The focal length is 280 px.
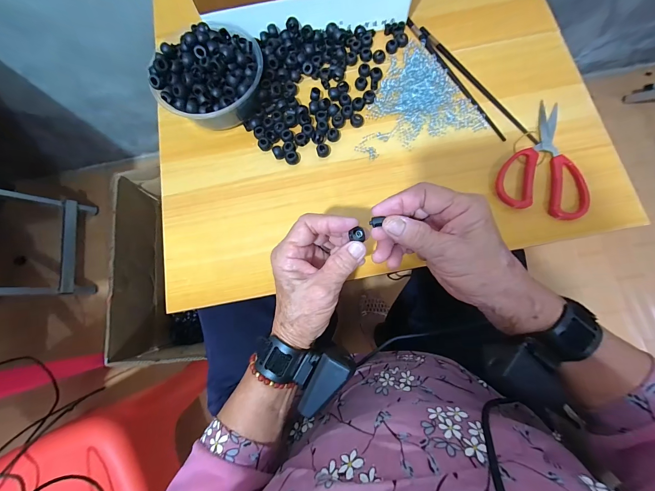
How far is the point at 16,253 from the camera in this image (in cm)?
88.6

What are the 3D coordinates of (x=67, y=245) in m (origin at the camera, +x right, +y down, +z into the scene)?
(-0.787, -0.001, 0.853)

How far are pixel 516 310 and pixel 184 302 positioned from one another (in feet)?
1.16

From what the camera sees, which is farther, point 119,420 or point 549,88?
point 119,420

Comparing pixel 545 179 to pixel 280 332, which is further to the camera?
pixel 545 179

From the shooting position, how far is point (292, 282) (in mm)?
257

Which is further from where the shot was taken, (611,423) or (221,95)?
(221,95)

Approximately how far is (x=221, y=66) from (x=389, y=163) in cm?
24.1

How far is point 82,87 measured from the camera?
2.223 ft

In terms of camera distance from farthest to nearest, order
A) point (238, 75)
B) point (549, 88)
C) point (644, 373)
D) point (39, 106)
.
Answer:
point (39, 106), point (549, 88), point (238, 75), point (644, 373)

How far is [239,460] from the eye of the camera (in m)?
0.25

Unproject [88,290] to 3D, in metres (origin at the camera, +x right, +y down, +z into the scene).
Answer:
(-0.740, 0.139, 0.873)

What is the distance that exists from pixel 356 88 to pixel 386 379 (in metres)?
0.39

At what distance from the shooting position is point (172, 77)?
350 millimetres

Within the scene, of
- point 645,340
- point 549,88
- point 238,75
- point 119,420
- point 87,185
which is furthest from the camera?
point 87,185

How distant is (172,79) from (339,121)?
0.21 meters

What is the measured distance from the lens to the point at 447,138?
379 millimetres

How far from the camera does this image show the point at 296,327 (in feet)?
0.85

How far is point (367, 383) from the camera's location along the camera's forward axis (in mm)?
339

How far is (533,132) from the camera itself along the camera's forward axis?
0.38 meters

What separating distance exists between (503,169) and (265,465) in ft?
1.41

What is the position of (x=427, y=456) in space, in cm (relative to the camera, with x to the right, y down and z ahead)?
(8.0, 16.8, 22.4)

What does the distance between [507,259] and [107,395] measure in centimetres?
89.4
